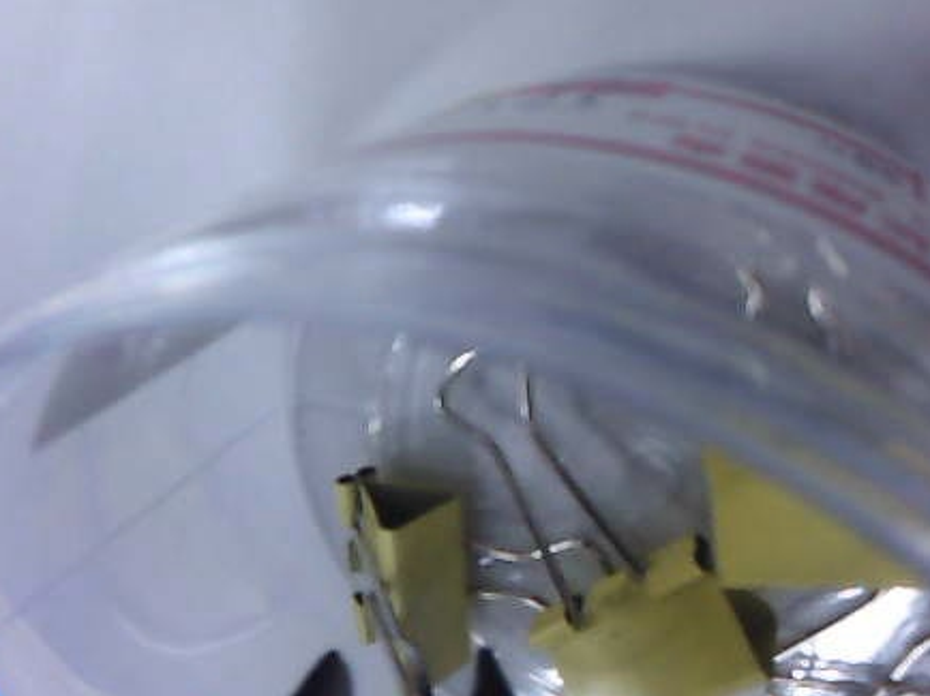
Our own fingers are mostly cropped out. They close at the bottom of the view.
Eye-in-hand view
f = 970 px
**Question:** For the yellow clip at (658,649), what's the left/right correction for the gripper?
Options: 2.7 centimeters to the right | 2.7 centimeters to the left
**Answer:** 2.7 centimeters to the right

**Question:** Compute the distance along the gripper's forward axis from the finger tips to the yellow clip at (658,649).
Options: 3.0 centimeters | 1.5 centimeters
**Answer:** 1.5 centimeters

